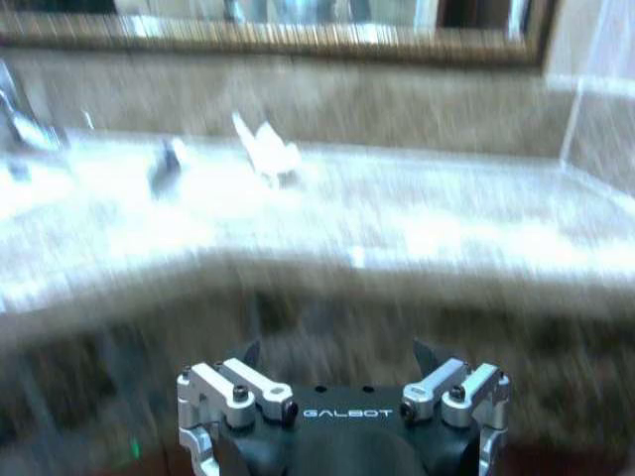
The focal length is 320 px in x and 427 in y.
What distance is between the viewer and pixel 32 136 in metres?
0.64

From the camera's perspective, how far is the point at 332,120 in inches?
24.94

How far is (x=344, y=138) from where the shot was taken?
2.101ft

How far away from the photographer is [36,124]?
0.67m
